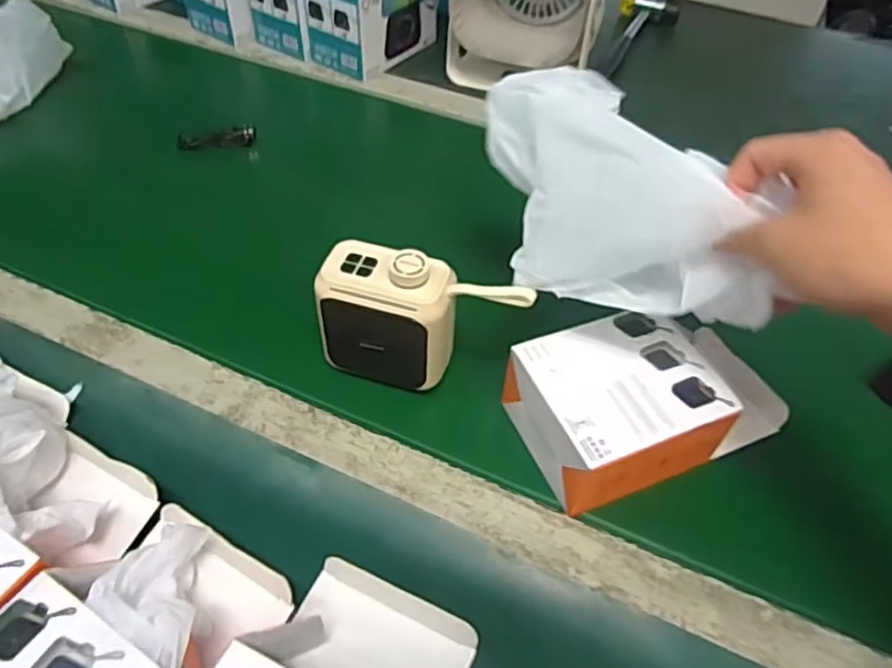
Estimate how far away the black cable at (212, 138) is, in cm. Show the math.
Edge pixels: (176, 141), (256, 136)
Real span ≈ 8.1 cm
Apparent span = sqrt((256 - 176)^2 + (141 - 136)^2) = 80 px
Focal length ≈ 640 px
Depth = focal length * real span / apparent span = 640 * 8.1 / 80 = 64.8 cm
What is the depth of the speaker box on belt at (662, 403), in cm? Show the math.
Edge pixels: (525, 446), (739, 357)
Real span ≈ 15.0 cm
Apparent span = sqrt((739 - 525)^2 + (446 - 357)^2) = 232 px
Depth = focal length * real span / apparent span = 640 * 15.0 / 232 = 41.4 cm
